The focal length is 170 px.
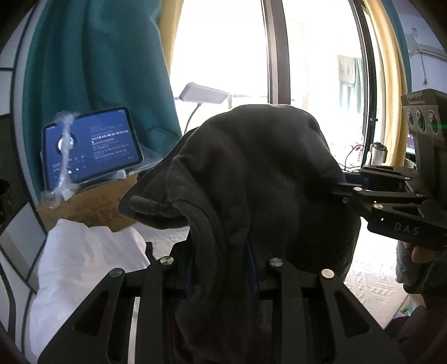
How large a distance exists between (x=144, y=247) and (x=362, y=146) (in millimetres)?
897

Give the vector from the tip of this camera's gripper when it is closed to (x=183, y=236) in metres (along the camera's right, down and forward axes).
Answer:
(-0.083, 0.077, 0.232)

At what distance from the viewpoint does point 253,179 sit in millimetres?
116

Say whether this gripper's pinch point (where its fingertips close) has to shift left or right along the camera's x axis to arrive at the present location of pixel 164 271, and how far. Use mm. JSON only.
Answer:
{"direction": "left", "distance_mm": 26}

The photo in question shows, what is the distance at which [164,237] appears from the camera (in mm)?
355

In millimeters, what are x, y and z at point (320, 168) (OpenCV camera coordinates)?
(87, -15, 133)

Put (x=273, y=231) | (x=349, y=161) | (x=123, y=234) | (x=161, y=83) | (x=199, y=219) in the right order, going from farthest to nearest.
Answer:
(x=349, y=161) → (x=161, y=83) → (x=123, y=234) → (x=273, y=231) → (x=199, y=219)

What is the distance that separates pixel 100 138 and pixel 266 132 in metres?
0.36

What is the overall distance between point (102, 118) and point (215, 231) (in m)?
0.40

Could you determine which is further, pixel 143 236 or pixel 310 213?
pixel 143 236

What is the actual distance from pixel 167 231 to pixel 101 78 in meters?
0.42

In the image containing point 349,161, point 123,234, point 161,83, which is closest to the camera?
point 123,234

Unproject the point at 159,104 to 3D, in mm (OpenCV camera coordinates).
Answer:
(-153, -196, 367)

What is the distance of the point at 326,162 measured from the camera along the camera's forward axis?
0.12 metres

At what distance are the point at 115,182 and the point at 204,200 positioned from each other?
30.8 cm

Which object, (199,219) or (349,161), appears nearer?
(199,219)

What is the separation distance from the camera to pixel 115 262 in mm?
234

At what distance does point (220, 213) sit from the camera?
10.1 cm

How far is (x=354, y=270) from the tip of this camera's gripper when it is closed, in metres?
0.31

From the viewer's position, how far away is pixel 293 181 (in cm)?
12.4

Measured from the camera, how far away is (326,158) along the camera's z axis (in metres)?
0.12

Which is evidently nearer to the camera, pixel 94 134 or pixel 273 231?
pixel 273 231

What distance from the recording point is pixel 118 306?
47 mm

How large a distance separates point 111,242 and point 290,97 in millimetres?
714

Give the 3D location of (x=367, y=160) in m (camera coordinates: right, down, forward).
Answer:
(0.652, -0.113, 0.559)

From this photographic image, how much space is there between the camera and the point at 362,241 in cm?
29.2

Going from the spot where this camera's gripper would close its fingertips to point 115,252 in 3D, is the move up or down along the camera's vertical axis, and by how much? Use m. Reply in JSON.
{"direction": "down", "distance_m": 0.086}
